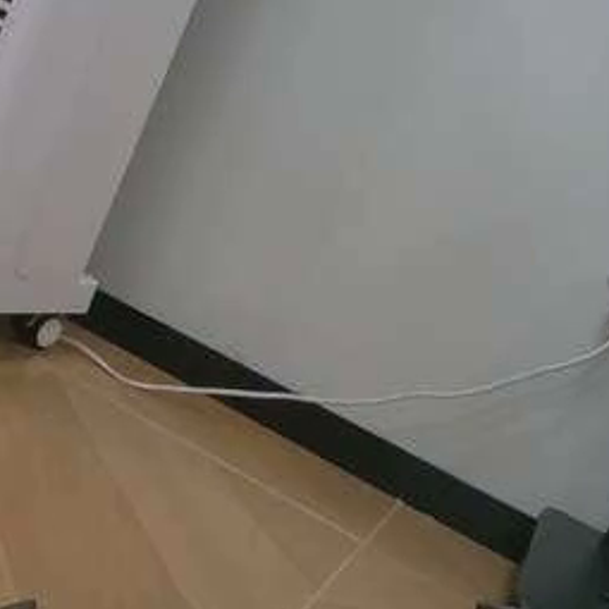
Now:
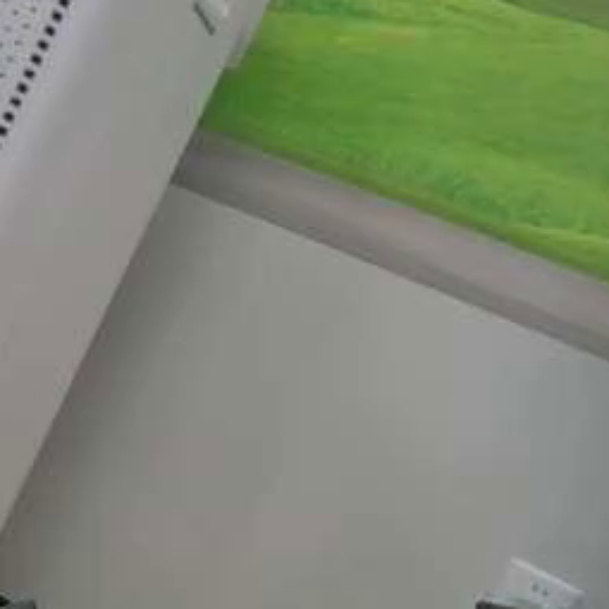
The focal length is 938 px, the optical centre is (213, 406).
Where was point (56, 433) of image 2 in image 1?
[151, 120]
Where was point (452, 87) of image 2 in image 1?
out of view
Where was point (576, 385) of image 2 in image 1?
out of view
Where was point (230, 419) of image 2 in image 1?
[338, 89]
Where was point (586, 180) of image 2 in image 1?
out of view
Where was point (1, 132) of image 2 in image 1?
out of view
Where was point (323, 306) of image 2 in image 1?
out of view
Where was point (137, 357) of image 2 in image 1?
[235, 31]
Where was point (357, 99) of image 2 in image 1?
out of view
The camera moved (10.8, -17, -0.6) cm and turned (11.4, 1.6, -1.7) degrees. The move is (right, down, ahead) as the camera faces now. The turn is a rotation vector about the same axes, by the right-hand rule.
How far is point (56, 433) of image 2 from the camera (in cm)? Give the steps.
In image 1: (151, 120)
Lens distortion: small
Corrected for the turn = (151, 120) rotated by (-11.4, -1.6, 1.7) degrees = (133, 312)
Disparity in y = 312 − 433 = -121 px
Pixels from centre = 312 − 406 = -94 px
Depth = (focal length × move down − pixels from centre × move ahead) ÷ disparity = (938 × (-17) − (-94) × (-0.6)) ÷ (-121) = (-15946 − 56.4) ÷ (-121) = -16002.4 ÷ (-121) = 132.3 cm
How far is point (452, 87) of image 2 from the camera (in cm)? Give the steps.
In image 1: out of view, so can't triangulate
Estimated depth ≈ 118.9 cm
